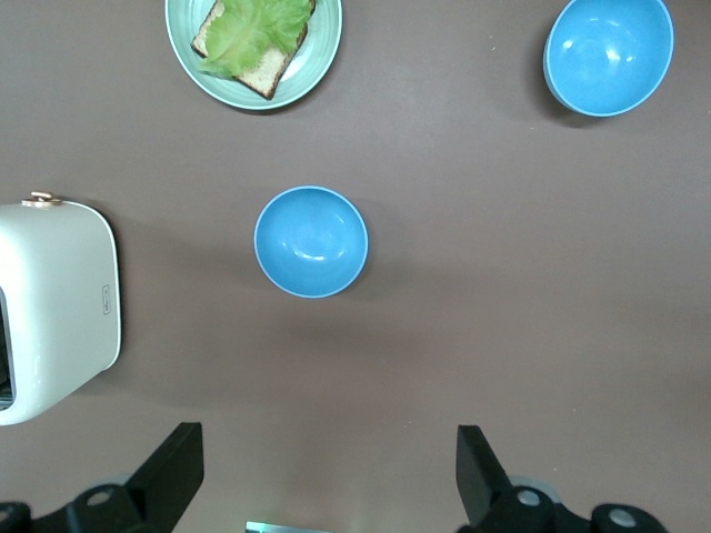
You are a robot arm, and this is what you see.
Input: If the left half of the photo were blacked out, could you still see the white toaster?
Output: no
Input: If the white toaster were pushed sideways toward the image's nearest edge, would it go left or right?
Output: left
